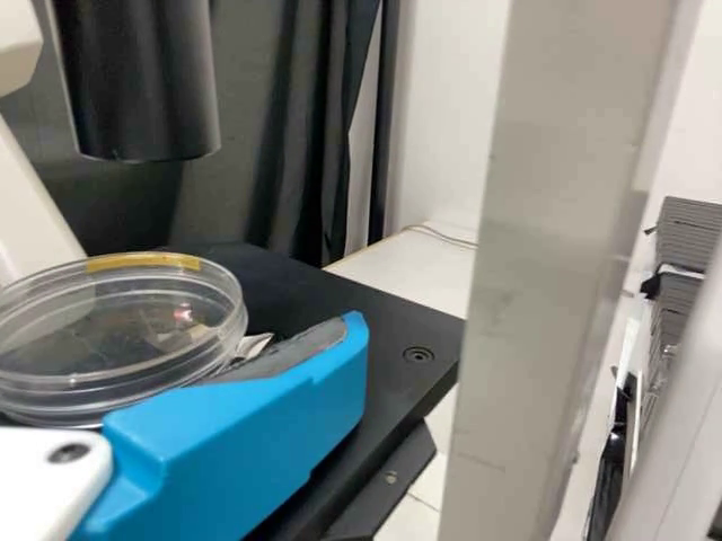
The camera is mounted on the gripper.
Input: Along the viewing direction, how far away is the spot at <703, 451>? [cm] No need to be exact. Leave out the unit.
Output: 13
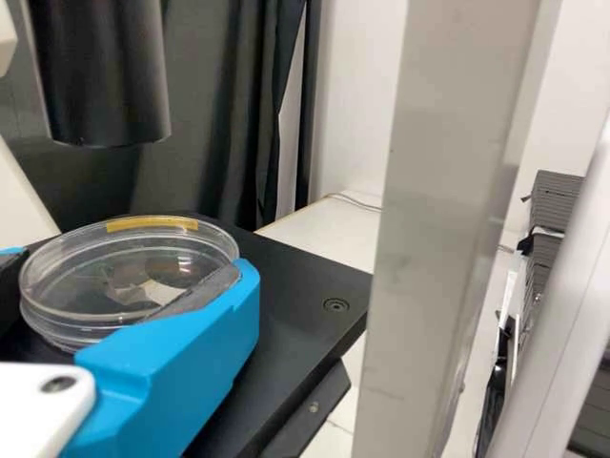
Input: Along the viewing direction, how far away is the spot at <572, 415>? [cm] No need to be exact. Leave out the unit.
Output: 14
